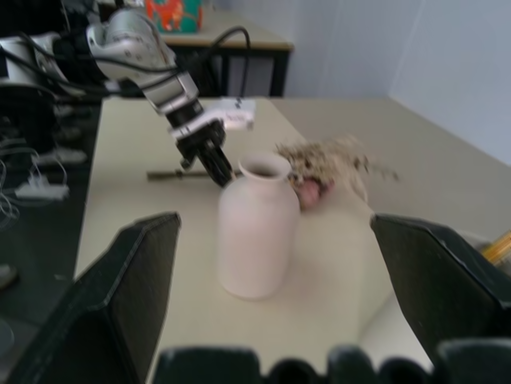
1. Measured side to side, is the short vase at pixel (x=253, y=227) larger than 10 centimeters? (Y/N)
N.
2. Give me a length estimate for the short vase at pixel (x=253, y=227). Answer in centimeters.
14.8 centimeters.
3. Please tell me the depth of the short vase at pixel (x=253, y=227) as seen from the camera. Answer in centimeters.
27.5 centimeters.
